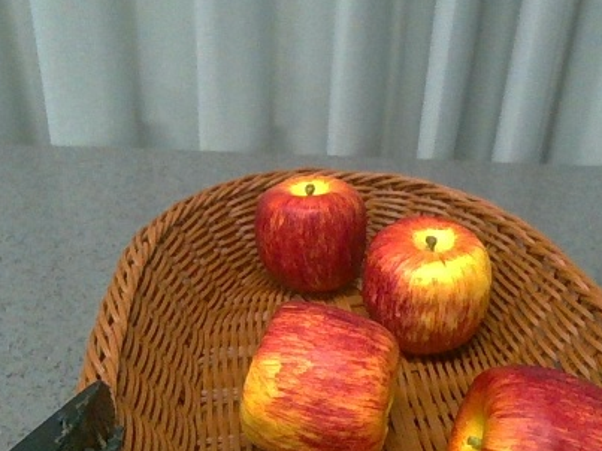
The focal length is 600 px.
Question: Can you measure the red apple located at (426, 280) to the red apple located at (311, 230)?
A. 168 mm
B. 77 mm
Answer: B

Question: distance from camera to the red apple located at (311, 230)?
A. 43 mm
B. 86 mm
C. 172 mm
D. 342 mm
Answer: D

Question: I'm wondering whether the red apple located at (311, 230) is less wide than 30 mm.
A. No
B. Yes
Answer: A

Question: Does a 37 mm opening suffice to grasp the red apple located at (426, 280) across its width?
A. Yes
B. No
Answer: B

